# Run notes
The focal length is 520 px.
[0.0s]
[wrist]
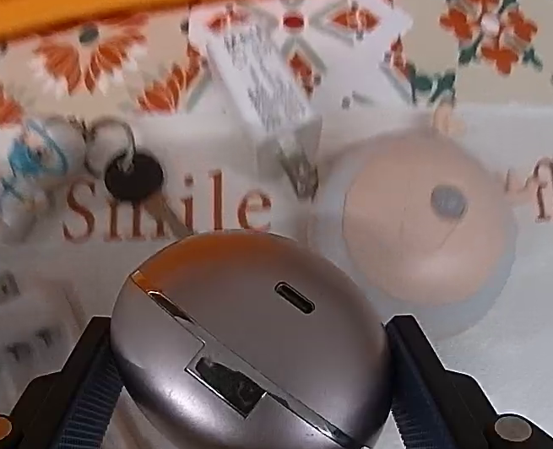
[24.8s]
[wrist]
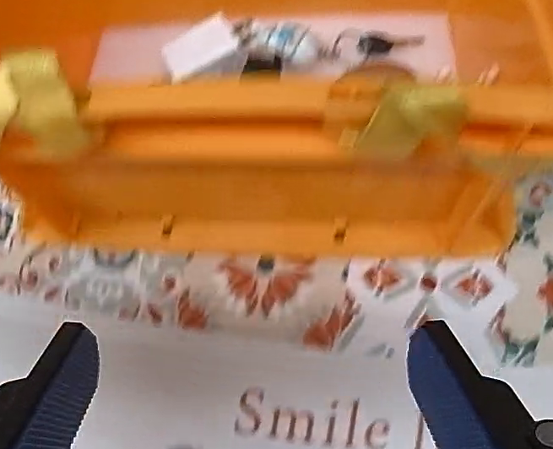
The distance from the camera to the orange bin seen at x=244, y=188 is 24.7 cm.
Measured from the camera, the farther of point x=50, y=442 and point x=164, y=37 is point x=164, y=37.
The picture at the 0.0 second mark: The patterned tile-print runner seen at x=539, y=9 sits 21.9 cm from the camera.
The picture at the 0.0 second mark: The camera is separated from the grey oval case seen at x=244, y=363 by 9.4 cm.
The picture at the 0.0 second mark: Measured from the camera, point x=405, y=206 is 15.7 cm away.
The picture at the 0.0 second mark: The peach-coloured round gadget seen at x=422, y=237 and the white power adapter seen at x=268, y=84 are 6.9 cm apart.
